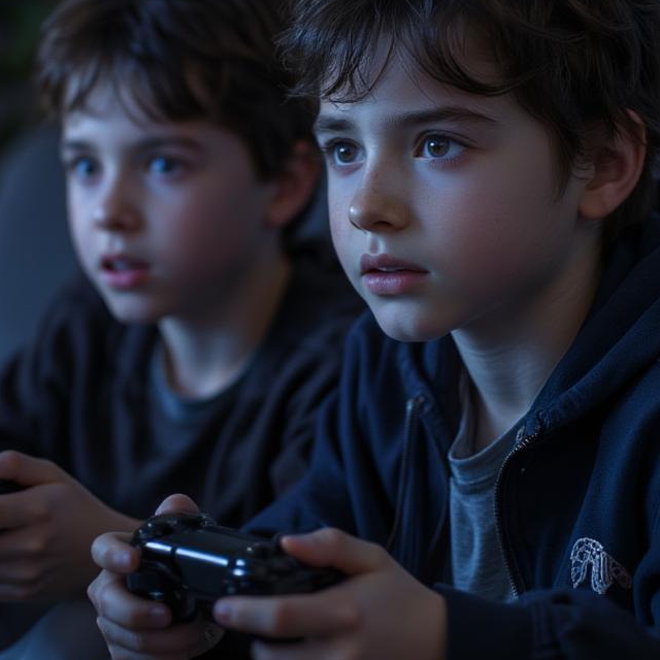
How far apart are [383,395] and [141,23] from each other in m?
0.46

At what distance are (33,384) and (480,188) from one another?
0.69m

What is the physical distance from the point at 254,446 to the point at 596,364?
0.43 metres

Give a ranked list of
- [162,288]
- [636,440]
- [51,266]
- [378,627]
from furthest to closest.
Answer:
[51,266] > [162,288] > [636,440] > [378,627]

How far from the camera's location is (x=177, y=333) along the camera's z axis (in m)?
1.33

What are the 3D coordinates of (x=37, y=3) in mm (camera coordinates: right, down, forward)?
(-698, -779, 3239)

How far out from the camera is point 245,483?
47.0 inches

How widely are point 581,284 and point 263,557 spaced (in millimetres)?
357

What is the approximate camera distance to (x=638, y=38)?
2.98ft

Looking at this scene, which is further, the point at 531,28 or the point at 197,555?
the point at 531,28

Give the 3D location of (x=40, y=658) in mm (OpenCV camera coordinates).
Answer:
(-209, 237, 993)

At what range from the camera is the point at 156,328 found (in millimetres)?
1390

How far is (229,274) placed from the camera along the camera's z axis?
1.28 m

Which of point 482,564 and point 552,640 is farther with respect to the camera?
point 482,564

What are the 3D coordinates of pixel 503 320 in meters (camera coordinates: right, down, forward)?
(0.12, -0.01, 0.92)

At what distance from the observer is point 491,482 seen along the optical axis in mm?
944

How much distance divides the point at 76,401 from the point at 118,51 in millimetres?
349

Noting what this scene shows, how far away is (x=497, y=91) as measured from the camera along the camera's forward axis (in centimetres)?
84

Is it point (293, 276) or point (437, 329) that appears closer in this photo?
point (437, 329)

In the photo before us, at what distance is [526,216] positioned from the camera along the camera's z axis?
858 mm

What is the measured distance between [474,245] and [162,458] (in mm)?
522

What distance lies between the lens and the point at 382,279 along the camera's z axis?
0.86 meters

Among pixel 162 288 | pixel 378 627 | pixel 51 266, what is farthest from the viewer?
pixel 51 266
